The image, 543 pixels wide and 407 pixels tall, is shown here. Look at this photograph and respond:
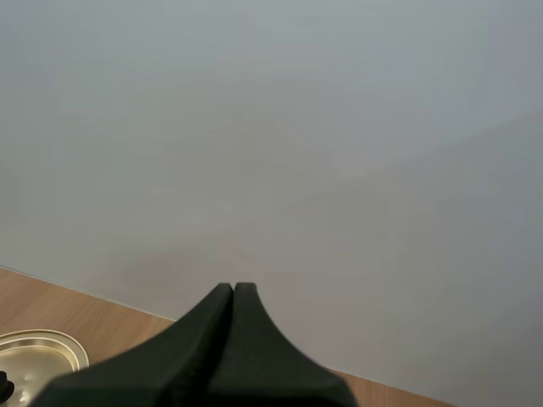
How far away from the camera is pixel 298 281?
1.476 feet

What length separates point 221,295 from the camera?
103mm

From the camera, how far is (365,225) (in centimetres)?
38.5

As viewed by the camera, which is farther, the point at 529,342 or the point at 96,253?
the point at 96,253

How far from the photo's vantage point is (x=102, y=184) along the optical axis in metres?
0.445

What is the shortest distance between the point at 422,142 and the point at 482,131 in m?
0.053

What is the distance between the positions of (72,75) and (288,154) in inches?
10.49

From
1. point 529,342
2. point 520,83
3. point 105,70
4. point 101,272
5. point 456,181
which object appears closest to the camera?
point 520,83

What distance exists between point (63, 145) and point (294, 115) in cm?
31.1

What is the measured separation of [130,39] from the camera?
1.129ft

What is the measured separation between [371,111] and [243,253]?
244 millimetres

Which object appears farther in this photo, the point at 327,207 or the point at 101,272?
the point at 101,272

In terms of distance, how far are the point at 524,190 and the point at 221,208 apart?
33.2 cm

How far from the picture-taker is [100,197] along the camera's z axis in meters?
0.458

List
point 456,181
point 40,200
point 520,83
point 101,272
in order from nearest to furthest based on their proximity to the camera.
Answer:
point 520,83 < point 456,181 < point 40,200 < point 101,272

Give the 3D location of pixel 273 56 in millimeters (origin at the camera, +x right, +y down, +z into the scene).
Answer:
(0, -147, 320)

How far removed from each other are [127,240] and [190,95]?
25.0cm

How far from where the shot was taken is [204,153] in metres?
0.387

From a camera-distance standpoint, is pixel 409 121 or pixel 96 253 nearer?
pixel 409 121

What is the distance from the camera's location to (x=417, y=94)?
0.309 metres

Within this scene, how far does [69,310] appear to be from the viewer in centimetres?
53.9

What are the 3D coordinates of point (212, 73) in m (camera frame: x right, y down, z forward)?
(-0.063, -0.139, 0.340)

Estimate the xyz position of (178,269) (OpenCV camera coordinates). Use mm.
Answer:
(-142, 94, 492)
